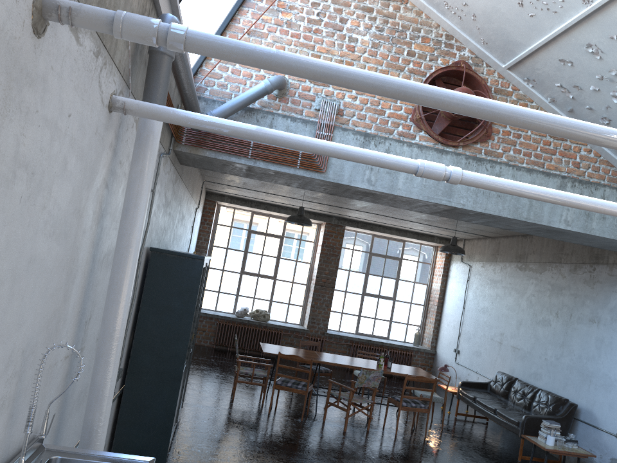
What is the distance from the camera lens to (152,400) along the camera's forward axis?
5.84 meters

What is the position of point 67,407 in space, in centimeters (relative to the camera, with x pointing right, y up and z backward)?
(-156, -114, -371)

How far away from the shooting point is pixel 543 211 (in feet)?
23.3

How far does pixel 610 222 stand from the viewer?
7.23m

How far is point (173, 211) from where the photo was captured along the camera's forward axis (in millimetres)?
7843

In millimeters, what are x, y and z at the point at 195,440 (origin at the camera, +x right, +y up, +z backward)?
(-1420, -2620, -7145)

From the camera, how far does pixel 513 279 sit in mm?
12003

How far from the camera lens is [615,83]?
6.07 metres

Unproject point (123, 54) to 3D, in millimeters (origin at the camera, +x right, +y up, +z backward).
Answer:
(-1106, 1057, -3433)

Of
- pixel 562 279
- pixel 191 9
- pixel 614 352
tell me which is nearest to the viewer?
pixel 191 9

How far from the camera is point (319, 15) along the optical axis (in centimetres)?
692

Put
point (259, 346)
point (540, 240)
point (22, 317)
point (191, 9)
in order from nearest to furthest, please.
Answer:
point (22, 317) → point (191, 9) → point (540, 240) → point (259, 346)

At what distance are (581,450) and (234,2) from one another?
783cm

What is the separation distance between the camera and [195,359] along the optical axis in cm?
1258

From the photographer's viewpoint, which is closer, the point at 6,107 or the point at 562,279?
the point at 6,107

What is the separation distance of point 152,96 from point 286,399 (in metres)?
7.72

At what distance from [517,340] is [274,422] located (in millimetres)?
5547

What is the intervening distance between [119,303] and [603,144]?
276 centimetres

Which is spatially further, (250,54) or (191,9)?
(191,9)

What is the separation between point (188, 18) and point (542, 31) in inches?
146

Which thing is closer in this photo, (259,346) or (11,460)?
(11,460)

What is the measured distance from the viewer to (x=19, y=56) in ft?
6.51

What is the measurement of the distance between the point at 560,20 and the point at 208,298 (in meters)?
11.7
